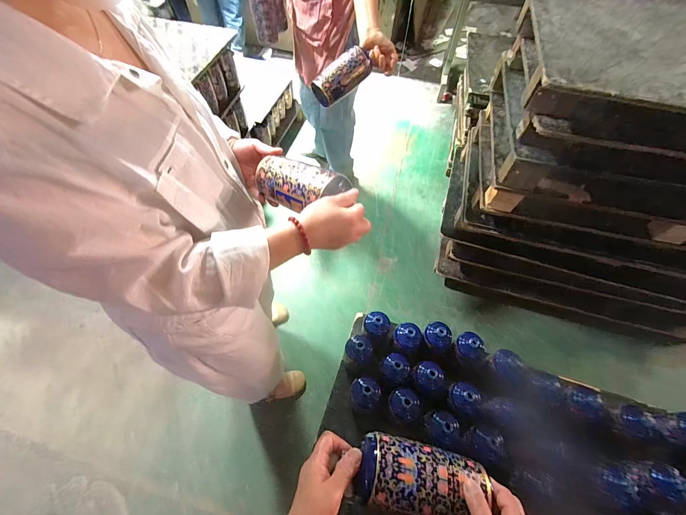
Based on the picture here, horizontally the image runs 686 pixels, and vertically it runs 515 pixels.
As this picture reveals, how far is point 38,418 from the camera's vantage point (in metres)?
1.177

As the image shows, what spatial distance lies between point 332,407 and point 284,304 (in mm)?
562

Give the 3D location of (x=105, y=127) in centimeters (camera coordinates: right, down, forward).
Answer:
(-23.3, -12.8, 29.9)

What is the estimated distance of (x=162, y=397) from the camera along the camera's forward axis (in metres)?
1.194

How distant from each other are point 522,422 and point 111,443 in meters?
1.387

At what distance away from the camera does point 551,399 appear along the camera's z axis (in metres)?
0.813

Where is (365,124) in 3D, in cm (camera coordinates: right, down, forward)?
(15.8, -94.6, 216.8)

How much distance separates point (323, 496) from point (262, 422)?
37.27 inches

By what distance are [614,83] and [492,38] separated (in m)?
1.286

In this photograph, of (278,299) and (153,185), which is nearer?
(153,185)

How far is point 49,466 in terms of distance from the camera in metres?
1.055

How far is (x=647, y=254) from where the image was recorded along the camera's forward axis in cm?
112.3

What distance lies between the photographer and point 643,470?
2.429 feet

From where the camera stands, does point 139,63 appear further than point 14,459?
No

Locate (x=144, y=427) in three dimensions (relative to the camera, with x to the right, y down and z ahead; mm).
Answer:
(-750, 642, 1151)

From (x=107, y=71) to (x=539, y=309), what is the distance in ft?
4.970

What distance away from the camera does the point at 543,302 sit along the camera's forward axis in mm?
1283

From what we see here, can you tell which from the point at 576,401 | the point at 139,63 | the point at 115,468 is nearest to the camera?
the point at 139,63

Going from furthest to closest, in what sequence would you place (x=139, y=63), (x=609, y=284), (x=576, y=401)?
(x=609, y=284), (x=576, y=401), (x=139, y=63)

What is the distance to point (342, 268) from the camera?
4.888 ft

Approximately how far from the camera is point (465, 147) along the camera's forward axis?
1.463 meters

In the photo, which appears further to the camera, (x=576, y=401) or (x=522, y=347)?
(x=522, y=347)

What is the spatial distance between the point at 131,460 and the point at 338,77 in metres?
1.452
